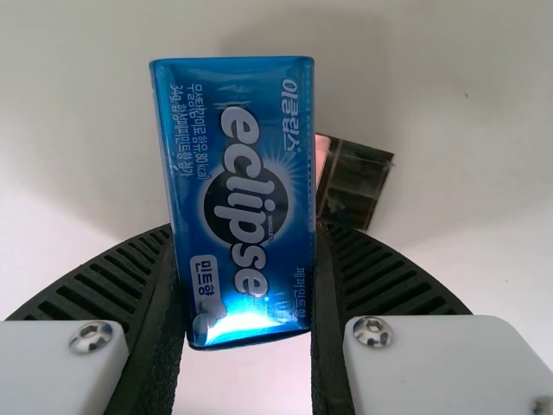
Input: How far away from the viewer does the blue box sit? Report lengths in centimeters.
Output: 7.9
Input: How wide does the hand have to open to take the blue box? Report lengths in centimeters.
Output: 3.6
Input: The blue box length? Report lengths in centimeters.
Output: 7.2
